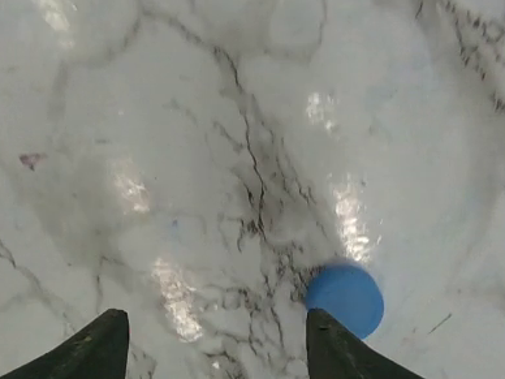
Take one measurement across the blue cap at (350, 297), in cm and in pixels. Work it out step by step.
True span: about 3.2 cm
Edges: (315, 277), (382, 315)
Apparent span = sqrt((382 - 315)^2 + (315 - 277)^2) = 77 px
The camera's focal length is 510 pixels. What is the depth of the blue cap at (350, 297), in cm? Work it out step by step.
Distance = focal length * true span / apparent span = 510 * 3.2 / 77 = 21.2 cm
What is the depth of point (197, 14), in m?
0.19
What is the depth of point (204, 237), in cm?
22.0
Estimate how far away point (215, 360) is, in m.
0.24
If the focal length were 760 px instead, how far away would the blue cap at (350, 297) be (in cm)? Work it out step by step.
Distance = focal length * true span / apparent span = 760 * 3.2 / 77 = 31.6 cm
